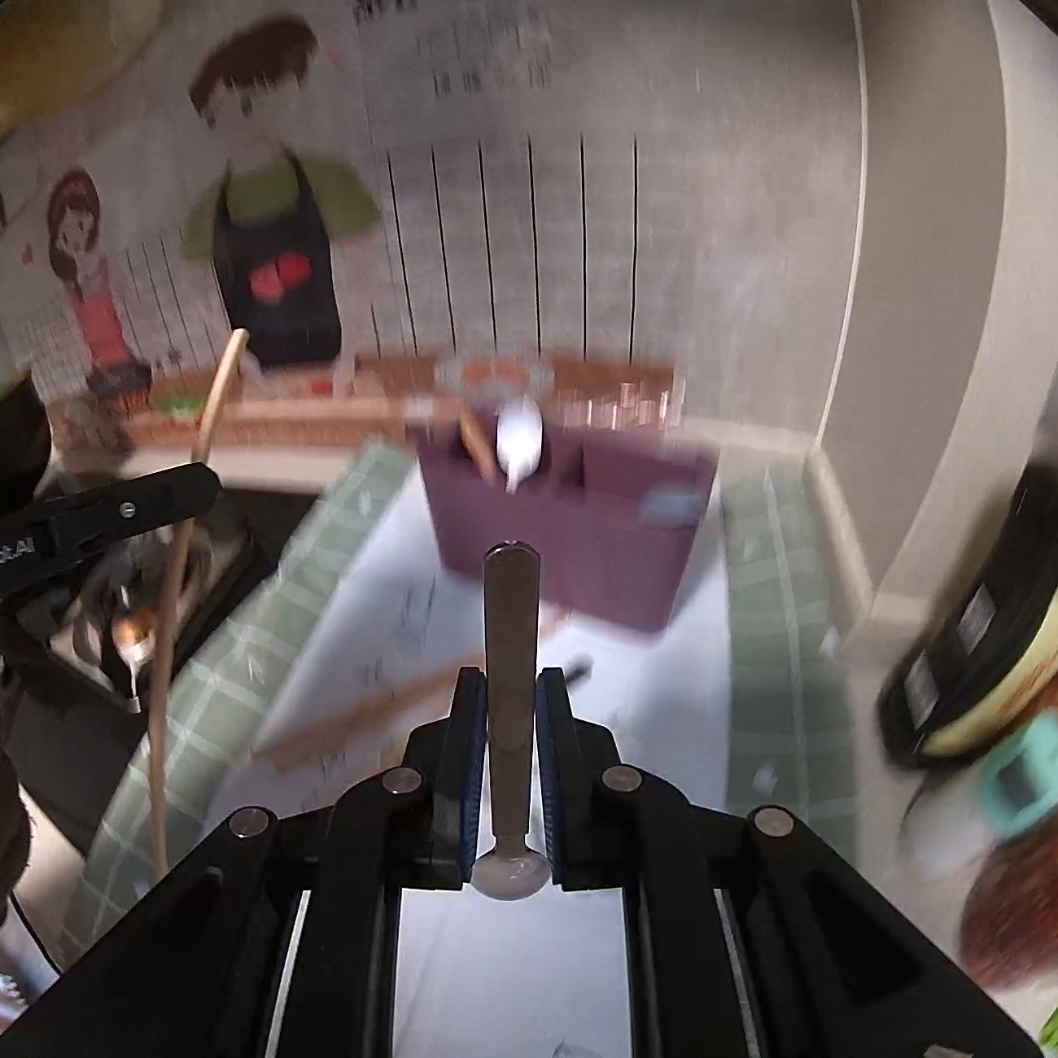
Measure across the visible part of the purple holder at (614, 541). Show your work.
Actual size ≈ 18.0 cm
Opposite edges: (419, 466), (691, 548)
Apparent size = √((691 - 419)² + (548 - 466)²) = 284 px
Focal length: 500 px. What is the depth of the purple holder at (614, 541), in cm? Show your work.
Distance from the camera = focal length · actual size / apparent size = 500 · 18.0 / 284 = 31.7 cm
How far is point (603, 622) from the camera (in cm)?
34.1
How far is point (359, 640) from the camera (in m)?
0.35
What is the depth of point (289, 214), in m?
0.37
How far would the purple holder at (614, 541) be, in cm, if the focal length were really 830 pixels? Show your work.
Distance from the camera = focal length · actual size / apparent size = 830 · 18.0 / 284 = 52.6 cm
